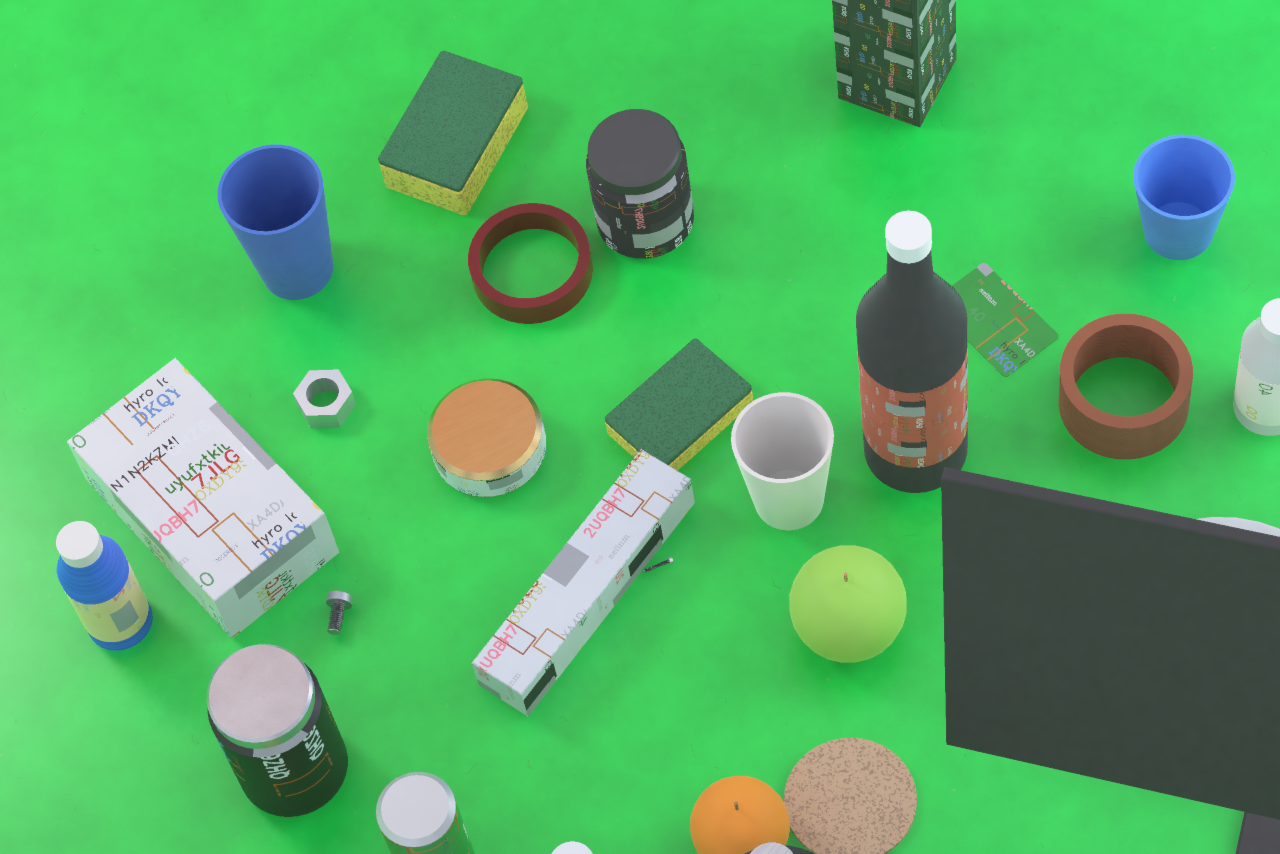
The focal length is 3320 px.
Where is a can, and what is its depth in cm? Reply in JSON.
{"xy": [487, 437], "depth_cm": 242.6}
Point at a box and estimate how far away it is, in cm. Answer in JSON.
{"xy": [583, 582], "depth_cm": 235.8}
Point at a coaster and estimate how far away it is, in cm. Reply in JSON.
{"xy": [850, 798], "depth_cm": 229.9}
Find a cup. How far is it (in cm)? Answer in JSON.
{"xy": [1182, 194], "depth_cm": 249.7}
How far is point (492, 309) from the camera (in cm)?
251.0
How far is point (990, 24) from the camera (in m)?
2.602
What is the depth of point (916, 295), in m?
2.210
